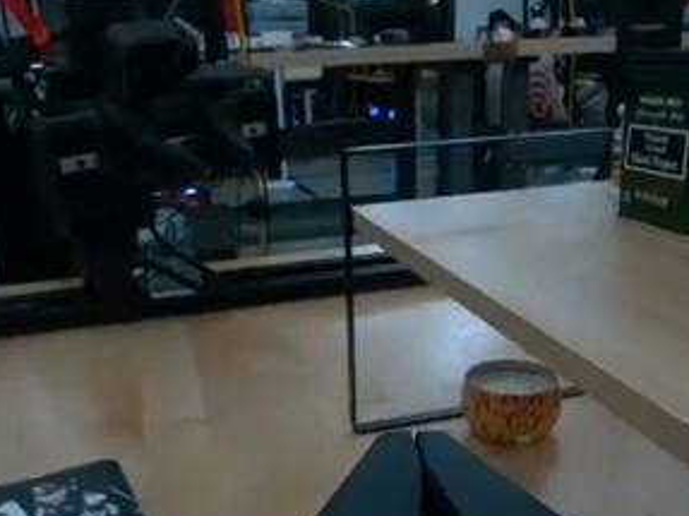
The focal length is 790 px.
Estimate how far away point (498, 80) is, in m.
2.619
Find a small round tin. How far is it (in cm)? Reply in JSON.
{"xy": [514, 399], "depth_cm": 47.3}
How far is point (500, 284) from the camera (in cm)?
29.3
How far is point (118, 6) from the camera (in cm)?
59.7
